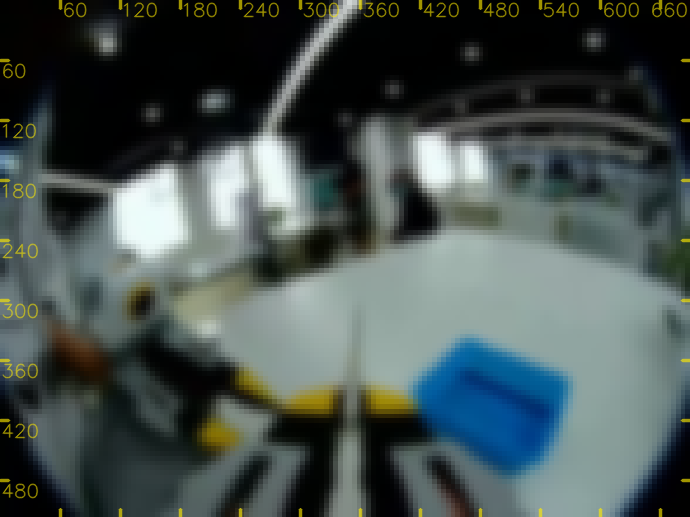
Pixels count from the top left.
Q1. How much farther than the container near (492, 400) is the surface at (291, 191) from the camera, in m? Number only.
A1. 3.87

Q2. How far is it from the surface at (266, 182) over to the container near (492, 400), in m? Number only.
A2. 4.40

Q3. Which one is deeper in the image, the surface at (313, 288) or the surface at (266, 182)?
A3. surface at (266, 182)

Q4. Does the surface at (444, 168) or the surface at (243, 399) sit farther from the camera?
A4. surface at (444, 168)

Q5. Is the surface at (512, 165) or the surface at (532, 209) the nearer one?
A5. surface at (532, 209)

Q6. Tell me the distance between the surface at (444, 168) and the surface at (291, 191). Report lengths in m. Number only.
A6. 3.69

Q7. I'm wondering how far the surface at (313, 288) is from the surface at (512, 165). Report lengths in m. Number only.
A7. 5.37

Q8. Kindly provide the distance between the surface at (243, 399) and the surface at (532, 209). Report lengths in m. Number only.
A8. 2.77

